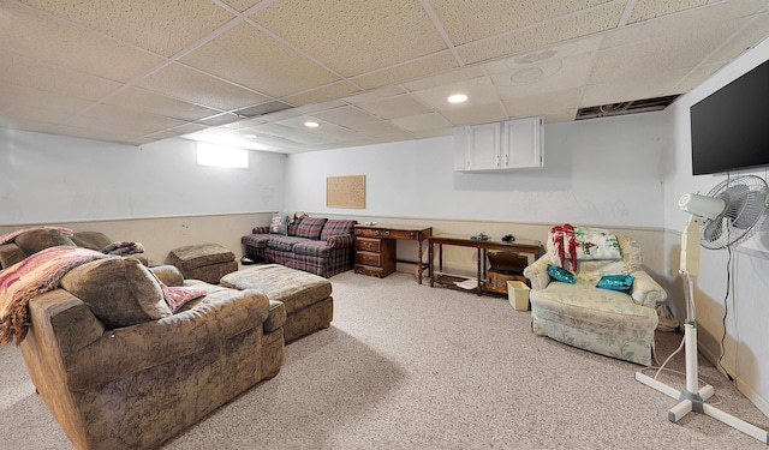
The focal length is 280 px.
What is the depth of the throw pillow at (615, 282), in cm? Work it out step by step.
Edges: (597, 281), (633, 283)
Real size ≈ 31.6 cm
Size in pixels = √((633 − 597)² + (283 − 281)²) = 36 px
Distance = focal length × real size / size in pixels = 280 × 31.6 / 36 = 245.8 cm
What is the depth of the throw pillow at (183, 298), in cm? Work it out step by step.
Edges: (162, 293), (206, 293)
Real size ≈ 28.4 cm
Size in pixels = 206 − 162 = 44 px
Distance = focal length × real size / size in pixels = 280 × 28.4 / 44 = 180.7 cm
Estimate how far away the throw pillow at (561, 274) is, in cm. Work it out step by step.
Edges: (547, 271), (574, 278)
Real size ≈ 28.1 cm
Size in pixels = √((574 − 547)² + (278 − 271)²) = 28 px
Distance = focal length × real size / size in pixels = 280 × 28.1 / 28 = 281.0 cm
